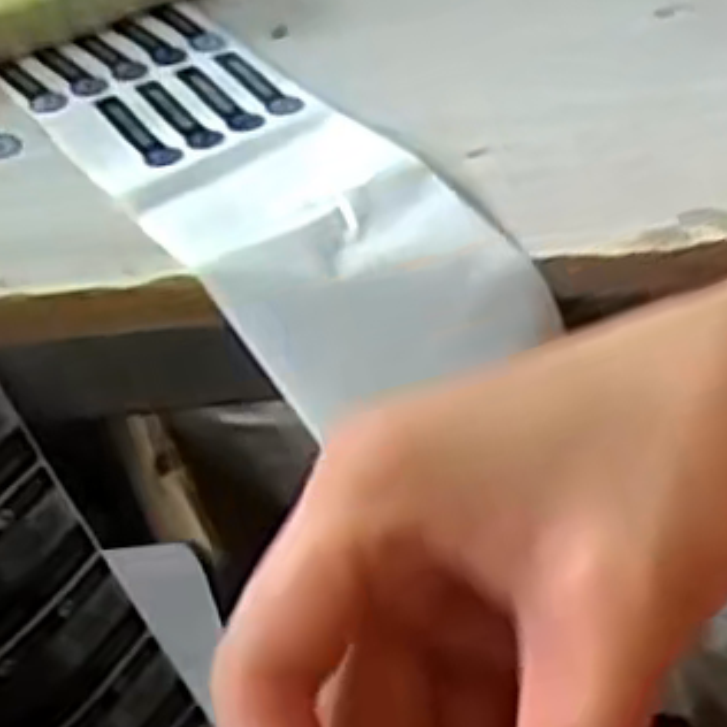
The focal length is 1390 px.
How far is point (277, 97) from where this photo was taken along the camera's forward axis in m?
0.56

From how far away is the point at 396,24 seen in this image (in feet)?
1.95

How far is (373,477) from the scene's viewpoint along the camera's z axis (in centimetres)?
24.8

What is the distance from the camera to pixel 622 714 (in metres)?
0.23

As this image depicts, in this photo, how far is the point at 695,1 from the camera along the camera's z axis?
61.5 centimetres

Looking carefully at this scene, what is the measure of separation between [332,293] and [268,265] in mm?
24

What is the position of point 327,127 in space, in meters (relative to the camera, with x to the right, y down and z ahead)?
(-0.014, -0.091, 0.538)

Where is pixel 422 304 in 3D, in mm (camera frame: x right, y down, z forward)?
(20, -20, 487)

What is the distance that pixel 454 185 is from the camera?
510 millimetres

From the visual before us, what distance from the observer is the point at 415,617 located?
0.26m

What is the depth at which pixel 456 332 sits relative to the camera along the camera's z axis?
0.49 meters

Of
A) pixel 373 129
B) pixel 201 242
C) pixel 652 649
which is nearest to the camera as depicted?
pixel 652 649

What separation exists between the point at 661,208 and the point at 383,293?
108 mm

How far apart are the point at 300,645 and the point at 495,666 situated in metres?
0.05

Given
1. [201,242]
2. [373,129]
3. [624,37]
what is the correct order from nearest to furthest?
[201,242], [373,129], [624,37]

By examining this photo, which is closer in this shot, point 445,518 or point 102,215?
point 445,518

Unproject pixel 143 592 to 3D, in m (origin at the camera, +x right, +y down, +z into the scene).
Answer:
(-0.147, 0.153, 0.926)

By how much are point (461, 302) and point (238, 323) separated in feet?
0.26

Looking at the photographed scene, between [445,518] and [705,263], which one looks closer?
[445,518]

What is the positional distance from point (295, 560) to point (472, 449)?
0.04 meters

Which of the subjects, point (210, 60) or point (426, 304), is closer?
point (426, 304)

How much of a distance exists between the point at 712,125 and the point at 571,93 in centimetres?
5.6

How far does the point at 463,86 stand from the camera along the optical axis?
0.56 meters
